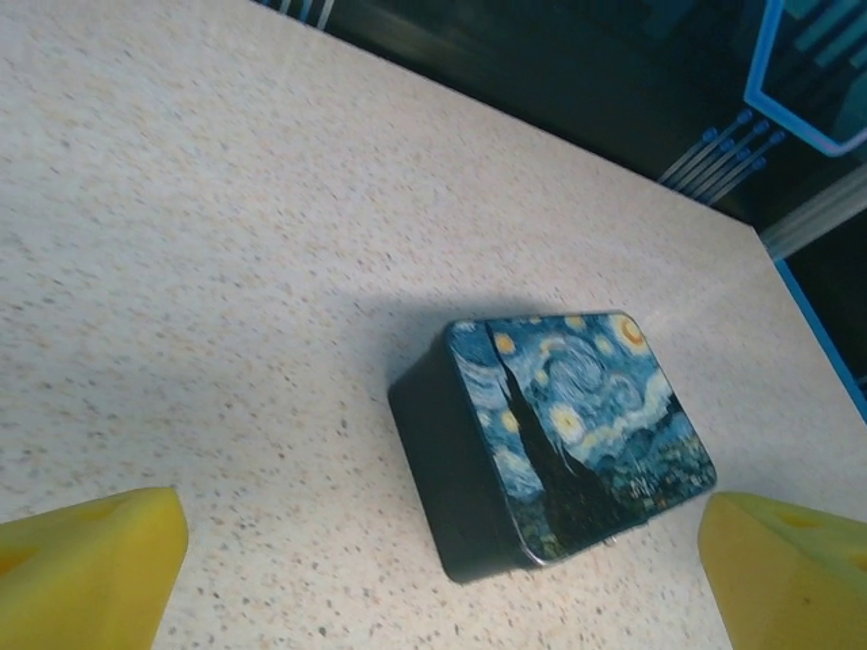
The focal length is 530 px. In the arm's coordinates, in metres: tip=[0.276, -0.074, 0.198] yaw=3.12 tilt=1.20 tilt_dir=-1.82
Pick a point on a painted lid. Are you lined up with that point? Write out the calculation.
Painted lid: at (598, 450)
Spot straight below the gripper: (218, 636)
Error right in the picture ≈ 0.163 m
Error up in the picture ≈ 0.094 m
Picture right, in the arm's axes = (cos(yaw), sin(yaw)) = (cos(3.12), sin(3.12)) = (-1.000, 0.022)
Picture up, in the arm's axes = (-sin(yaw), cos(yaw)) = (-0.022, -1.000)
Move = error right × picture right + error up × picture up = 0.163 × (-1.000, 0.022) + 0.094 × (-0.022, -1.000) = (-0.165, -0.090) m
Target = tip + move = (0.276, -0.074) + (-0.165, -0.090) = (0.111, -0.164) m
Distance to move = √((-0.165)² + (-0.090)²) = 0.188 m
Lined up (within 0.02 m)? 0.188 ≥ 0.02, so no
